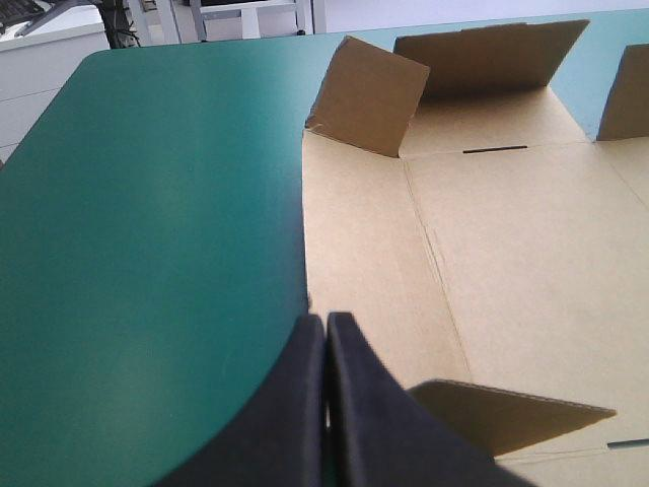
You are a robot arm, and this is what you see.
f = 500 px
### How far are the gripper fingertips from the box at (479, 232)? (Unit: inches)
11.8 inches

